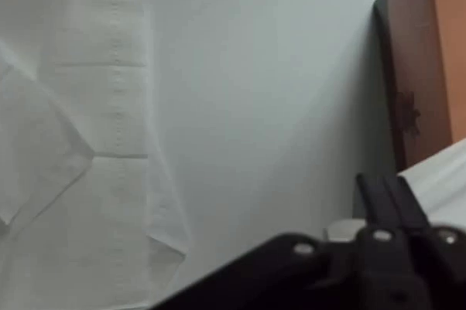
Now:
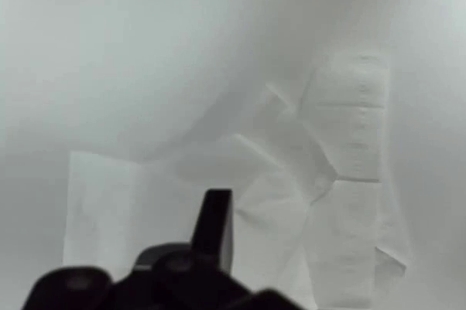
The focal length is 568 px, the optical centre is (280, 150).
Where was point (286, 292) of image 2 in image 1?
[43, 295]
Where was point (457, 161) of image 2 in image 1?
[236, 128]
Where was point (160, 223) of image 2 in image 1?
out of view
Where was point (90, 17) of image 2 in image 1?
out of view
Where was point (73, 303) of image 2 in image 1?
on the gripper
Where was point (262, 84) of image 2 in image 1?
out of view
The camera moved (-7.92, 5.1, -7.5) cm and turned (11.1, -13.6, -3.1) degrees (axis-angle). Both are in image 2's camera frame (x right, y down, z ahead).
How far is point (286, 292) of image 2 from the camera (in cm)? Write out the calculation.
In image 1: (43, 295)
Lens distortion: small
Corrected for the turn = (43, 295) rotated by (-11.1, 13.6, 3.1) degrees = (169, 395)
Disparity in x = 169 - 286 = -117 px
Pixels from centre = 169 - 280 = -111 px
Depth = (focal length · move right - pixels from centre · move ahead) / disparity = (568 · (-7.92) - (-111) · (-7.5)) / (-117) = (-4498.56 - 832.5) / (-117) = -5331.06 / (-117) = 45.6 cm
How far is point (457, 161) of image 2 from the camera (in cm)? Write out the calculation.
In image 1: (236, 128)
Lens distortion: small
Corrected for the turn = (236, 128) rotated by (-11.1, 13.6, 3.1) degrees = (371, 241)
Disparity in x = 371 - 457 = -86 px
Pixels from centre = 371 - 280 = 91 px
Depth = (focal length · move right - pixels from centre · move ahead) / disparity = (568 · (-7.92) - 91 · (-7.5)) / (-86) = (-4498.56 - (-682.5)) / (-86) = -3816.06 / (-86) = 44.4 cm
